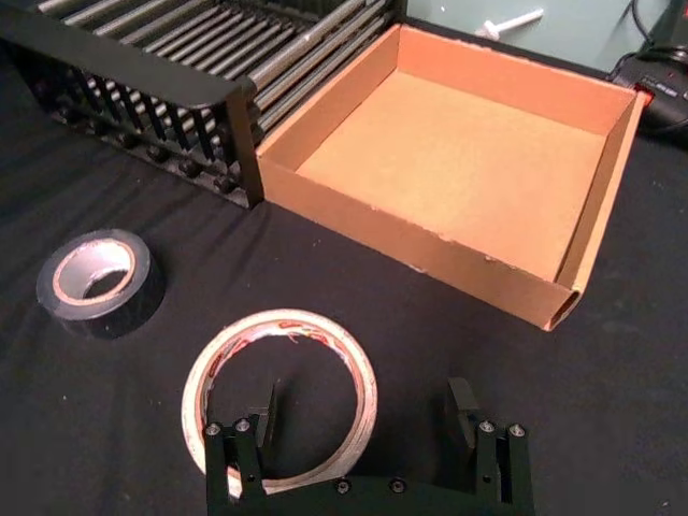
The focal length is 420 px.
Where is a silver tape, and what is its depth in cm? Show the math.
Pixel: (146, 289)
Edge pixels: (71, 241), (131, 331)
Size in pixels = √((131 - 71)² + (331 - 241)²) = 108 px
Actual size ≈ 6.1 cm
Depth = focal length · actual size / size in pixels = 420 · 6.1 / 108 = 23.7 cm
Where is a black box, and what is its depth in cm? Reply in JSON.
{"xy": [129, 59], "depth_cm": 23.7}
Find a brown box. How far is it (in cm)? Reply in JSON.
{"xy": [452, 162], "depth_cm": 31.3}
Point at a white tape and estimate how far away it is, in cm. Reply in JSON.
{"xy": [281, 321], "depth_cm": 22.9}
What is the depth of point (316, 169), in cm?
30.9
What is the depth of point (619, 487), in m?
0.185
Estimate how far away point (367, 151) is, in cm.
32.1
